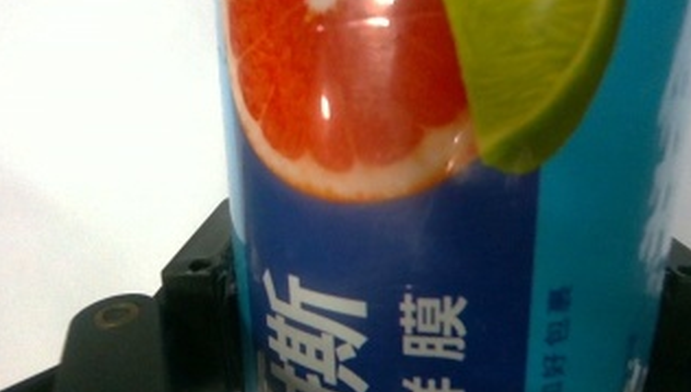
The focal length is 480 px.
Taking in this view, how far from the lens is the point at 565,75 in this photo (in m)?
0.046

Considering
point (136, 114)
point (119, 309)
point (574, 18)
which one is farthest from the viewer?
point (136, 114)

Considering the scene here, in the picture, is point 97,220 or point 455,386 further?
point 97,220

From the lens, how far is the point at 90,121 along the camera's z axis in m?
0.208

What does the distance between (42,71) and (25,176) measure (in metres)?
0.046

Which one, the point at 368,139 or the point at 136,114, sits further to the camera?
the point at 136,114

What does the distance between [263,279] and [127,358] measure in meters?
0.019

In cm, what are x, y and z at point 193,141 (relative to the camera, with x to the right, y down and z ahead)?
(-6.2, -2.3, 19.9)

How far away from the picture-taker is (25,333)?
0.702 ft

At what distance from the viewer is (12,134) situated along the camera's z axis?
0.215m

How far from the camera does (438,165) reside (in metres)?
0.050

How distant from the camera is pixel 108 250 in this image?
0.207 m

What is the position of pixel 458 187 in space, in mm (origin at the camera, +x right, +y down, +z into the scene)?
(12, -1, 50)

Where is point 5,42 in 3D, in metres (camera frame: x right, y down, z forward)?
(-0.148, -0.067, 0.215)

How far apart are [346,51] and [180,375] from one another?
0.197ft

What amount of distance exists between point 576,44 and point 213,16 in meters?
0.180

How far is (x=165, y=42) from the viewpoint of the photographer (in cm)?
20.2

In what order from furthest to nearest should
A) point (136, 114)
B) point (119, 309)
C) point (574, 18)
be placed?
point (136, 114), point (119, 309), point (574, 18)

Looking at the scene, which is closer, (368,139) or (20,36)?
(368,139)

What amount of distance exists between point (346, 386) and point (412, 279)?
0.018 m

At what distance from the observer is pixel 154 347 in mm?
64

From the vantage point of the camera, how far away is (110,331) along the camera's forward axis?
6.7 cm

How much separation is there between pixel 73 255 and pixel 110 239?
0.74 inches
